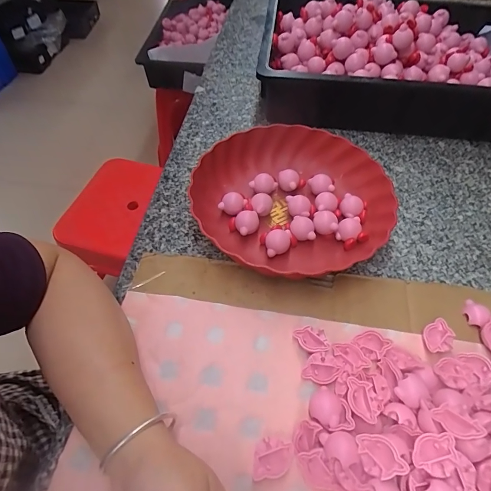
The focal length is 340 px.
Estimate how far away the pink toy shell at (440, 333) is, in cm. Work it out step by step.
Opposite edges: (438, 317), (438, 352)
Real size ~ 3.5 cm
Size in the image = 352 - 317 = 35 px
Depth = focal length * real size / size in the image = 340 * 3.5 / 35 = 34.0 cm
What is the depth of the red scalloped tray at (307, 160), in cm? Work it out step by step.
Opposite edges: (188, 197), (397, 199)
Real size ~ 26.6 cm
Size in the image = sqrt((397 - 188)**2 + (199 - 197)**2) = 209 px
Depth = focal length * real size / size in the image = 340 * 26.6 / 209 = 43.3 cm
